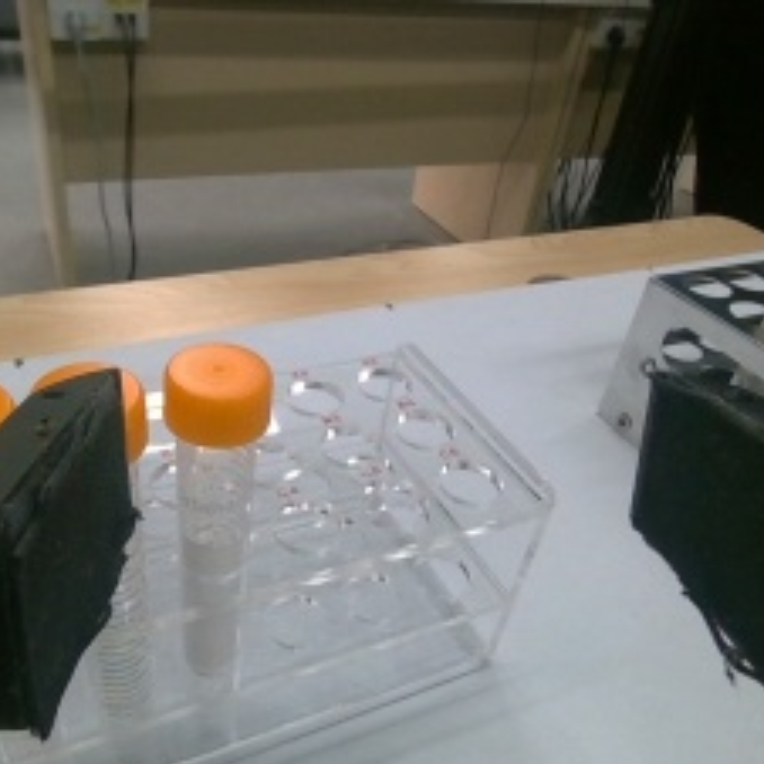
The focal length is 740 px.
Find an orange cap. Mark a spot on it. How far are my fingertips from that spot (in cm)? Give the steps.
Where the fingertips would meet: at (371, 418), depth ≈ 11.2 cm
Orange cap: at (214, 376), depth ≈ 13.9 cm
Ahead = object depth - fingertip depth = 13.9 - 11.2 = 2.7 cm
Right of the fingertips ≈ -2.7 cm
Down from the fingertips ≈ -0.7 cm
Total distance = sqrt(ahead^2 + right^2 + down^2) = sqrt(2.7^2 + (-2.7)^2 + (-0.7)^2) = 3.9 cm
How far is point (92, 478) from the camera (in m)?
0.09
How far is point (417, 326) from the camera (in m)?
0.40
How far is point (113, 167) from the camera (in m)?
1.45
